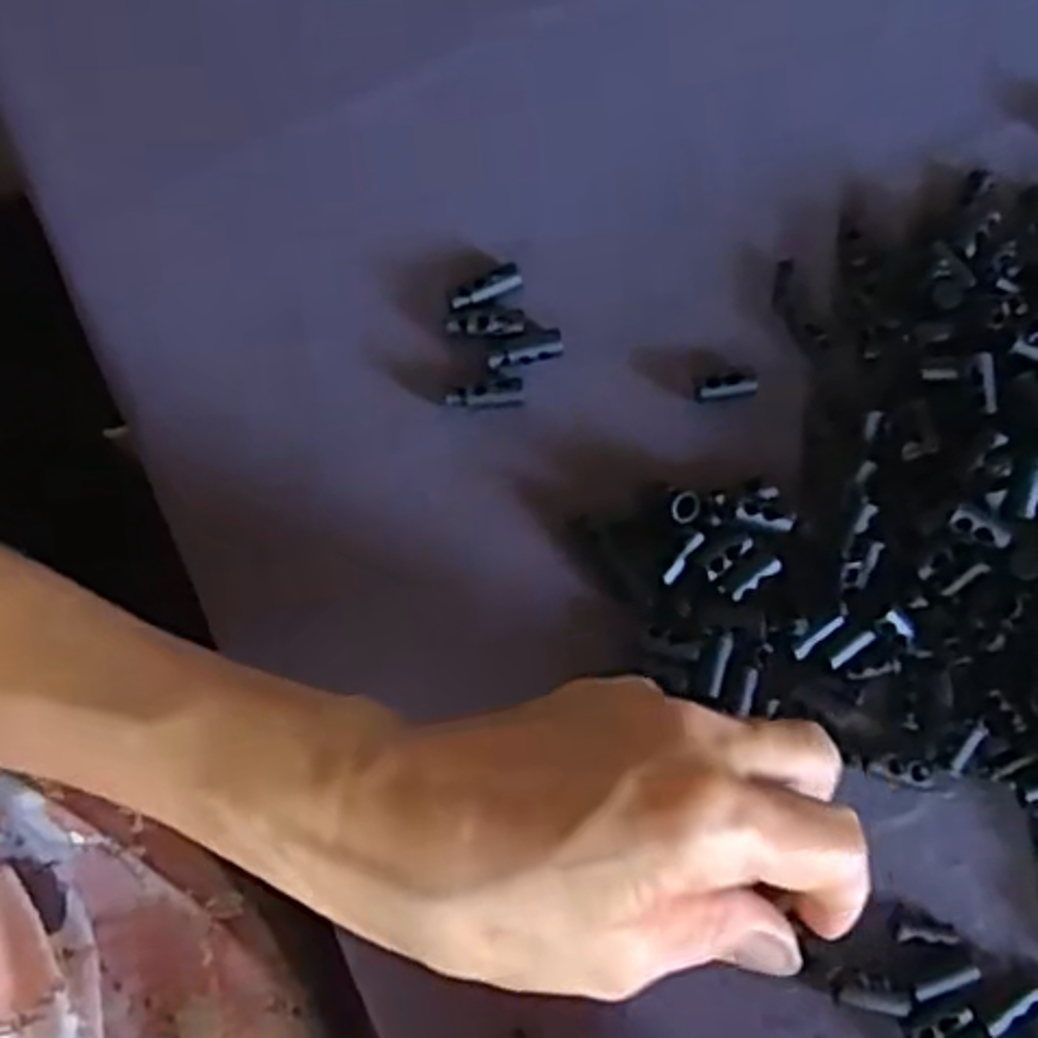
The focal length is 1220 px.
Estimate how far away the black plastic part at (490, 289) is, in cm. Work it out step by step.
Opposite edges: (449, 309), (519, 270)
Physical size ≈ 2.5 cm
Apparent size = sqrt((519 - 449)^2 + (309 - 270)^2) = 80 px
Distance from the camera = focal length * physical size / apparent size = 1220 * 2.5 / 80 = 38.1 cm
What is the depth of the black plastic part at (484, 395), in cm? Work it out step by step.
Opposite edges: (444, 397), (524, 390)
Physical size ≈ 2.5 cm
Apparent size = sqrt((524 - 444)^2 + (397 - 390)^2) = 80 px
Distance from the camera = focal length * physical size / apparent size = 1220 * 2.5 / 80 = 38.1 cm
